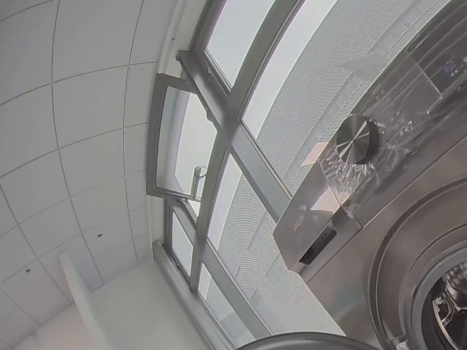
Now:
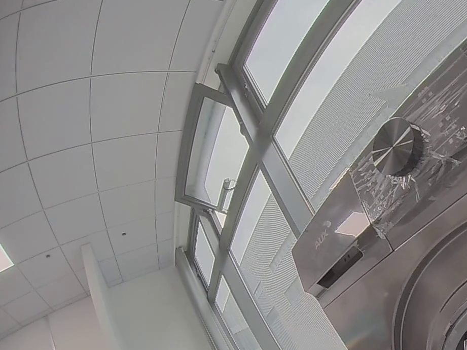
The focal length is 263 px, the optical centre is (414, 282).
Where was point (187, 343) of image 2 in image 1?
[176, 336]
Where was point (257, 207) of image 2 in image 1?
[229, 190]
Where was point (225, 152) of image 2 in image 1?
[192, 136]
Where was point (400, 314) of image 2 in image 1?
[373, 282]
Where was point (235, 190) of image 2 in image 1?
[206, 177]
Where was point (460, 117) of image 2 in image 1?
[408, 112]
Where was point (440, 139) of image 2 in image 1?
[392, 131]
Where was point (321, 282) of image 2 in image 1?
[302, 260]
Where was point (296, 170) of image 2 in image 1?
[266, 150]
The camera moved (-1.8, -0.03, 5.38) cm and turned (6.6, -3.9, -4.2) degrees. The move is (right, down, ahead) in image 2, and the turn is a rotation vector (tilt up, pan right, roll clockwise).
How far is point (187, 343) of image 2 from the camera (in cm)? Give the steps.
Same point in image 1: (176, 336)
Lens distortion: too large to triangulate
Depth by eye ≈ 285.6 cm
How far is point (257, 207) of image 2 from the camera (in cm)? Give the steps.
Same point in image 1: (229, 190)
Lens distortion: too large to triangulate
Depth by eye ≈ 183.7 cm
